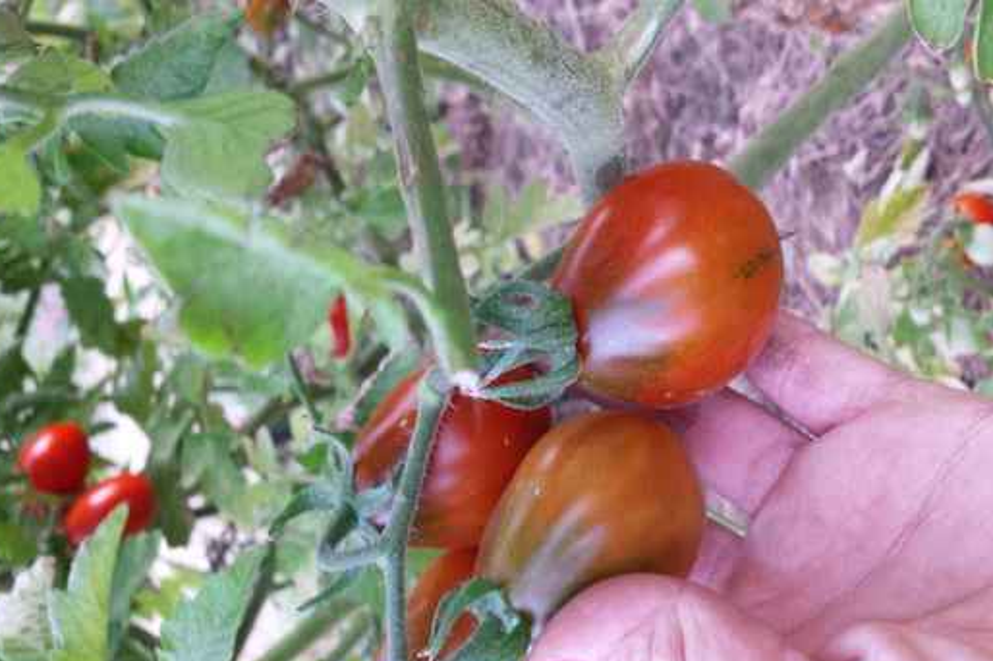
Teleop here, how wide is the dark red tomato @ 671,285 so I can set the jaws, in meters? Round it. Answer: Around 0.04 meters across.
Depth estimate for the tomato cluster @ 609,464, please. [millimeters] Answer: 325 millimeters.
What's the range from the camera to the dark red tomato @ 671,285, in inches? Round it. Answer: The dark red tomato @ 671,285 sits about 13 inches away.
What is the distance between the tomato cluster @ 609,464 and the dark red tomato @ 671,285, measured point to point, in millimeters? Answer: Estimated: 35 millimeters.
